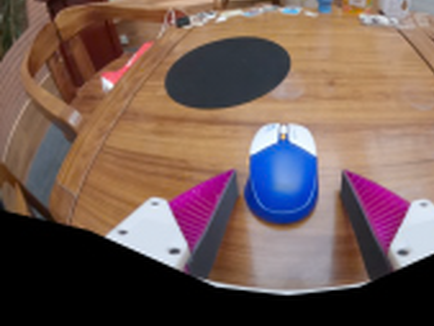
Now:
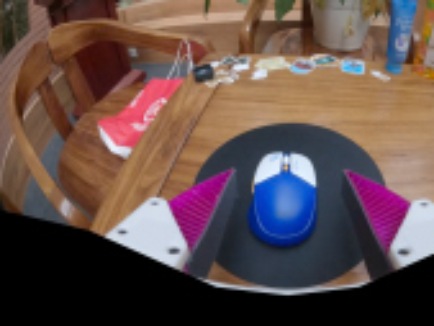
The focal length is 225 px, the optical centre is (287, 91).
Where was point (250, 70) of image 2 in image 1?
[215, 18]
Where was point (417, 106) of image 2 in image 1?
[334, 28]
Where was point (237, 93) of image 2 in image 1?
[204, 29]
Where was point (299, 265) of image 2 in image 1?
[222, 96]
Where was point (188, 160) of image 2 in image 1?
[168, 61]
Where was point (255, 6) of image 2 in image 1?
out of view
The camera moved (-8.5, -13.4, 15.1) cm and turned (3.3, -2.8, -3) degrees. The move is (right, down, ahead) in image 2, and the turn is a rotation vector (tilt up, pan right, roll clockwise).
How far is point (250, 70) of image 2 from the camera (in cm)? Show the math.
Same point in image 1: (215, 18)
Lens distortion: too large to triangulate
Estimated depth ~ 44.2 cm
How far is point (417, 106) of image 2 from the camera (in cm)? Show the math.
Same point in image 1: (334, 28)
Lens distortion: too large to triangulate
Estimated depth ~ 34.0 cm
